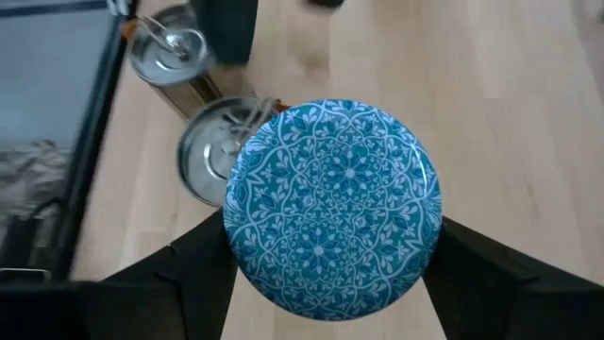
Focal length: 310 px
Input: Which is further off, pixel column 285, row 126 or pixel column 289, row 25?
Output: pixel column 289, row 25
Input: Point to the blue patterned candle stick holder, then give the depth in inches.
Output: column 332, row 217, 3in
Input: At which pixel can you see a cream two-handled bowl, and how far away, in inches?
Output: can't see any cream two-handled bowl
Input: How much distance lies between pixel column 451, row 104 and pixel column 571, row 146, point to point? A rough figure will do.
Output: 4in
